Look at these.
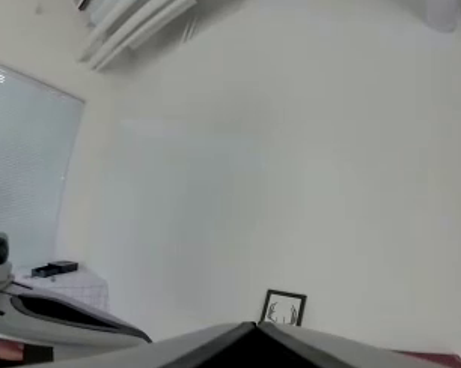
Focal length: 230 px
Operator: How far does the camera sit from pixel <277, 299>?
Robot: 28.6 inches
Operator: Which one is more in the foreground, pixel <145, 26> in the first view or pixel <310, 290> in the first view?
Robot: Pixel <310, 290> in the first view
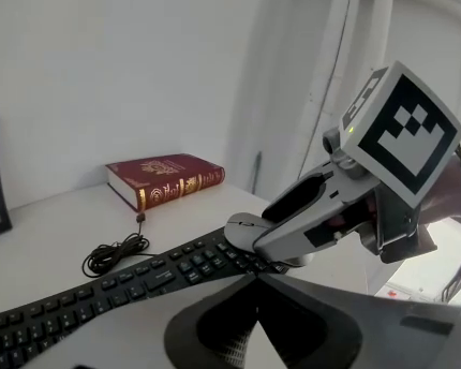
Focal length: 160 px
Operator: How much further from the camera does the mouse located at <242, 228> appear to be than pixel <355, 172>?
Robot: 3.2 inches
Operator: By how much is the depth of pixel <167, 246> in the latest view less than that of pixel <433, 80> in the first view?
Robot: 14.6 inches
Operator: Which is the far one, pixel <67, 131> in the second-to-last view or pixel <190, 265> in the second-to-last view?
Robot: Pixel <67, 131> in the second-to-last view
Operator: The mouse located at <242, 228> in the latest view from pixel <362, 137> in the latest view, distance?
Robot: 5.5 inches
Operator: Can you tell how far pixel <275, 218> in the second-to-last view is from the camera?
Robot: 33.3 inches
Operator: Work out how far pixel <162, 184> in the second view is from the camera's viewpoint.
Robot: 12.4 inches
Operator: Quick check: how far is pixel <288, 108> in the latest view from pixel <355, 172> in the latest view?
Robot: 33.9 inches
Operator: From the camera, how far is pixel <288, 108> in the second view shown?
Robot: 31.9 inches
